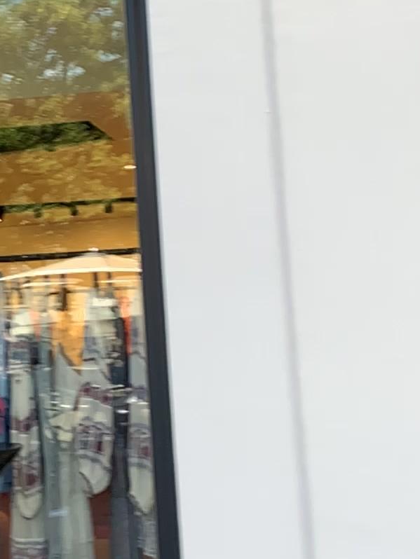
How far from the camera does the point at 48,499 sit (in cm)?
388

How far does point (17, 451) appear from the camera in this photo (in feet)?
12.7

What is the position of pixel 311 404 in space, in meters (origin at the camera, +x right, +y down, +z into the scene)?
(0.24, 0.29, 2.72)

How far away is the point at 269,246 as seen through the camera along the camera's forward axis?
2728 millimetres

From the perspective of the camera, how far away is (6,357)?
12.7ft

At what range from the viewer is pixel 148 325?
9.29ft

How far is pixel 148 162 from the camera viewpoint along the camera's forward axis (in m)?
2.83

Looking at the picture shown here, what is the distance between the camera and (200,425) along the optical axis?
273 cm

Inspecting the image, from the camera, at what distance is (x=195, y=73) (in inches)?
108

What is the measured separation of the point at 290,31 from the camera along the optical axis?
275cm

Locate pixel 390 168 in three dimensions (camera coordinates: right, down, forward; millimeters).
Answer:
(433, -270, 2735)
